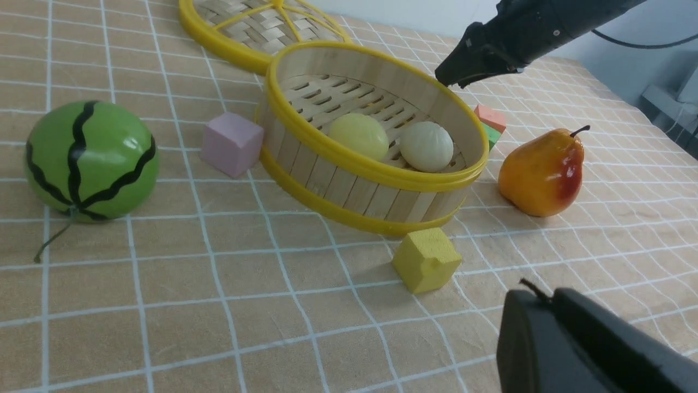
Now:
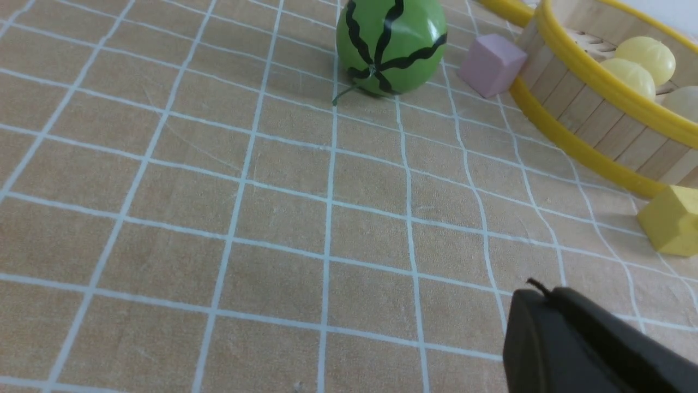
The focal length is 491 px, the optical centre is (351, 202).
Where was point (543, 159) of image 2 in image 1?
[299, 232]
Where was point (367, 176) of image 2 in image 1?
[91, 336]
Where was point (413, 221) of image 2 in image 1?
[154, 371]
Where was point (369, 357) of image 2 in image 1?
out of view
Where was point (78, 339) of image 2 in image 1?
out of view
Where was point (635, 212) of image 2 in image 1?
[390, 257]
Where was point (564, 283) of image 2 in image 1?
[323, 372]
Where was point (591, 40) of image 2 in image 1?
[335, 83]
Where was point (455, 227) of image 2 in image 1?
[202, 359]
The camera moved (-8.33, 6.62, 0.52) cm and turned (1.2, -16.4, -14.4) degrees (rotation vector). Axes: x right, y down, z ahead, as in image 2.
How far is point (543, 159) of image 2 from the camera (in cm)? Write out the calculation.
Same point in image 1: (299, 232)
Lens distortion: small
With the camera's turn undone = (299, 232) rotated by (-1.2, 16.4, 14.4) degrees = (432, 246)
Shift in x = 432 - 543 = -111 px
Pixels from centre = 432 - 351 = 81 px
Depth = (focal length * move right - pixels from centre * move ahead) / shift = (491 * (-8.33) - 81 * 0.52) / (-111) = (-4090.03 - 42.12) / (-111) = -4132.15 / (-111) = 37.2 cm
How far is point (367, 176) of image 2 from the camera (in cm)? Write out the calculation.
Same point in image 1: (91, 336)
Lens distortion: small
With the camera's turn undone = (91, 336) rotated by (-1.2, 16.4, 14.4) degrees = (226, 287)
Shift in x = 226 - 367 = -141 px
Pixels from centre = 226 - 351 = -125 px
Depth = (focal length * move right - pixels from centre * move ahead) / shift = (491 * (-8.33) - (-125) * 0.52) / (-141) = (-4090.03 - (-65)) / (-141) = -4025.03 / (-141) = 28.5 cm
